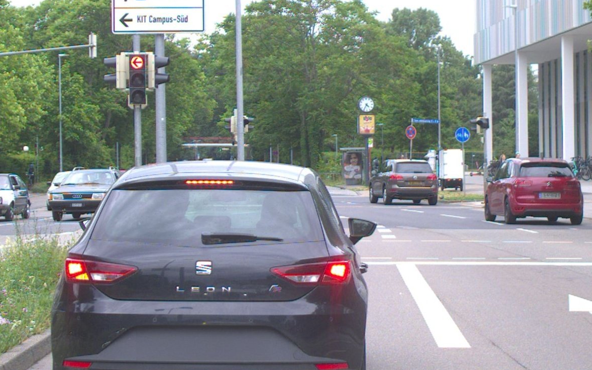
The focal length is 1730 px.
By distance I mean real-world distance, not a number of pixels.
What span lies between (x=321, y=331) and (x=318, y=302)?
22 cm

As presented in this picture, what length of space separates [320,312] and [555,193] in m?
31.7

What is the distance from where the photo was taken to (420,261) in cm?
2359

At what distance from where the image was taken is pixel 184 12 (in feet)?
106

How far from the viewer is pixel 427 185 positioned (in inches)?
2433

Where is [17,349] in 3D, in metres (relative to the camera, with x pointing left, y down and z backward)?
(1.89, 1.11, -11.76)

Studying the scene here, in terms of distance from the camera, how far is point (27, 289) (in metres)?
15.3

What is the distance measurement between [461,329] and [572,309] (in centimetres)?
228

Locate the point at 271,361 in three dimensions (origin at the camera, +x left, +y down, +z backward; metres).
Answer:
(0.12, 0.88, -8.64)

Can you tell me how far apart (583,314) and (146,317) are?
8331 mm

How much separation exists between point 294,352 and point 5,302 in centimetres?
494

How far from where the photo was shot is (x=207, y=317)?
8.62 m

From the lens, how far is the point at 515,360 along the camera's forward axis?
1283cm

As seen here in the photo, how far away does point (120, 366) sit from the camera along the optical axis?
8.65 m

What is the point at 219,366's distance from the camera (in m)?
8.65

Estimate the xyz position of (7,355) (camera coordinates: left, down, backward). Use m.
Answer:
(1.93, 1.13, -11.55)

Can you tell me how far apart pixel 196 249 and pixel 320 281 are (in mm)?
641

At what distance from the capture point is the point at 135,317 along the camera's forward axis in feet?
28.7
